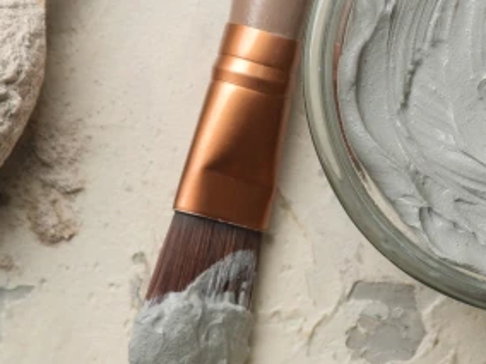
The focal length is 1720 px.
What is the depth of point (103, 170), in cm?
27.4
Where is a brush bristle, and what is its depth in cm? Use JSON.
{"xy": [204, 255], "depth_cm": 26.5}
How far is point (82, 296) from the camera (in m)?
0.273
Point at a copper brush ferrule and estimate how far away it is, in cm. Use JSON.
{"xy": [240, 130], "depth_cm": 26.4}
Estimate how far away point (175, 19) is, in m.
0.275
